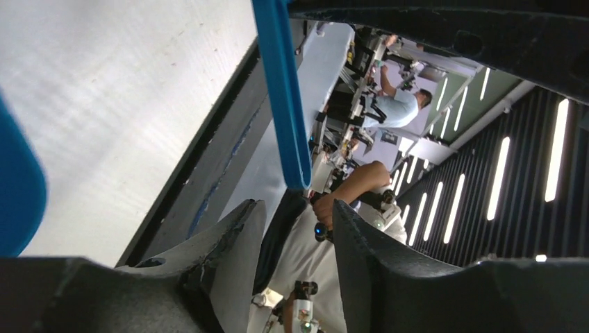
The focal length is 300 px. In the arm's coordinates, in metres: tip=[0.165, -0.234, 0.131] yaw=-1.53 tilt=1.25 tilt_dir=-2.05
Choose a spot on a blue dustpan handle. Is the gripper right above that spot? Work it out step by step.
Blue dustpan handle: pixel (289, 111)
Where the gripper would land: (107, 131)
Offset right in the picture ~ 0.032 m
Offset up in the picture ~ 0.038 m
Picture right, in the arm's axes = (cos(yaw), sin(yaw)) = (cos(-1.53), sin(-1.53)) = (0.041, -0.999)
Picture up, in the arm's axes = (-sin(yaw), cos(yaw)) = (0.999, 0.041)
Move = offset right * picture right + offset up * picture up = 0.032 * (0.041, -0.999) + 0.038 * (0.999, 0.041) = (0.039, -0.030) m
Goal = tip + move = (0.165, -0.234) + (0.039, -0.030) = (0.204, -0.264) m
Length of the move = sqrt(0.039**2 + (-0.030)**2) = 0.049 m
Lined up (within 0.02 m)? 0.049 >= 0.02, so no
